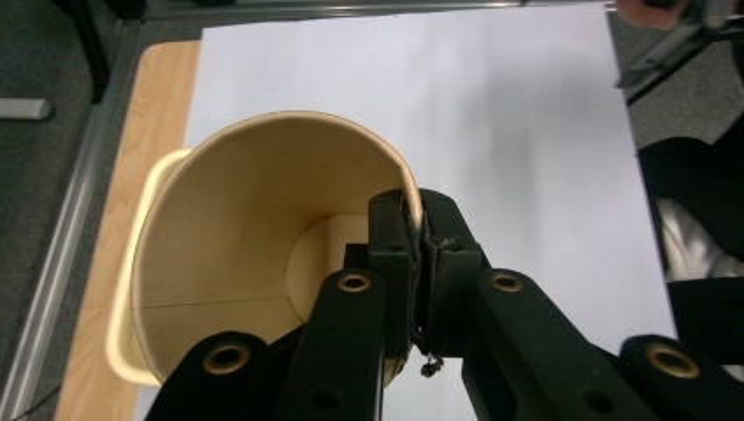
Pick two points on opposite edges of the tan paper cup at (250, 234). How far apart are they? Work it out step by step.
Real size ≈ 8.6 cm
Edges: (137, 332), (370, 132)
Apparent size = √((370 - 137)² + (332 - 132)²) = 307 px
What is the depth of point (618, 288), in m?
0.356
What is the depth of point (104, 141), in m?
1.239
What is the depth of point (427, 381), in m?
0.346
